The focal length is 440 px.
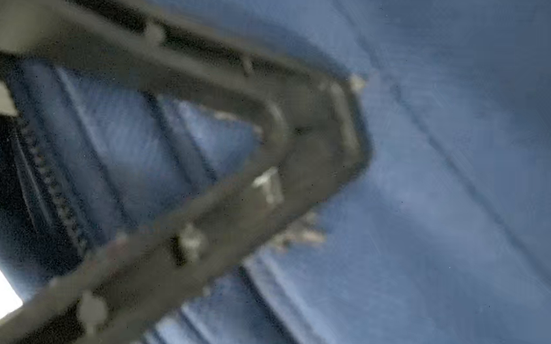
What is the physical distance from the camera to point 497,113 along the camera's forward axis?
0.218 feet

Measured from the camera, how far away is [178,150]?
0.222ft

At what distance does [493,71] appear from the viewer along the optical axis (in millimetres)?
66

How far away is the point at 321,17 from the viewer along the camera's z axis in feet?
0.224

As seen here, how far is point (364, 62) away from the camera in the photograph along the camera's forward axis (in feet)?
0.223

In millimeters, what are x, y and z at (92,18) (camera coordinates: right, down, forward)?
(-21, -17, 49)

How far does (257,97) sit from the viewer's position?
60 millimetres

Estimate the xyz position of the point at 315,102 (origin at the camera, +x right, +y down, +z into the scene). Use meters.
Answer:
(0.004, -0.009, 0.064)

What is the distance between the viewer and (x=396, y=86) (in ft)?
0.222

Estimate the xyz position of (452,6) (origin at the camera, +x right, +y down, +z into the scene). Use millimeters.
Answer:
(20, -19, 66)

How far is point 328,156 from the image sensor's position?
64mm

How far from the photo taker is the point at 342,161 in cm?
6.5
